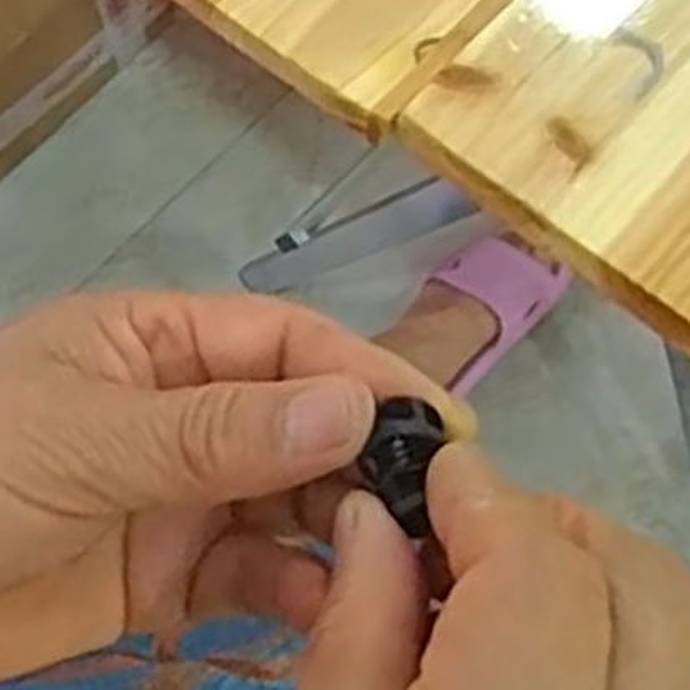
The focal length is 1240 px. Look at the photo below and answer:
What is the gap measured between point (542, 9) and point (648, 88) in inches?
1.62

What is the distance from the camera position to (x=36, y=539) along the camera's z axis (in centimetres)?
23.3

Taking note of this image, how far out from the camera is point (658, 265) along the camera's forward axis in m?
0.34

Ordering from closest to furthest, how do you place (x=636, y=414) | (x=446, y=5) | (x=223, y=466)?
(x=223, y=466) → (x=446, y=5) → (x=636, y=414)

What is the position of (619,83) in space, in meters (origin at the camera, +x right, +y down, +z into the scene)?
(0.081, -0.077, 0.364)

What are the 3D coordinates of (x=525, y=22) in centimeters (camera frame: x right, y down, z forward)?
(5.5, -9.7, 37.2)

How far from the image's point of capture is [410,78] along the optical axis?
0.37 metres

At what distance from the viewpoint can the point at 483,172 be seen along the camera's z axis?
352mm

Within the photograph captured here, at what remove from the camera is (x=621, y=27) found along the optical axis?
1.222 feet

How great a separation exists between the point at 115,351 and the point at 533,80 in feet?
0.57

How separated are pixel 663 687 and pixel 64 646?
0.14 meters

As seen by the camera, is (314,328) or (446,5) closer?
(314,328)

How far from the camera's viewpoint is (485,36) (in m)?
0.37

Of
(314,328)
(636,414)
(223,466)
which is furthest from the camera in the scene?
(636,414)

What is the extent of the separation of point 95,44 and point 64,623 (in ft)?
3.53

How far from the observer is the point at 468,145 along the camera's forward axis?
357mm

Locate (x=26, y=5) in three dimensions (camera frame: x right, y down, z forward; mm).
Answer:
(-272, -289, 1043)

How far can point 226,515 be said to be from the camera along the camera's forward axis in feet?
0.89

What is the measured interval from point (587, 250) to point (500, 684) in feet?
0.65

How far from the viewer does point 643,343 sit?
3.867 ft

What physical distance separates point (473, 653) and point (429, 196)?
692mm
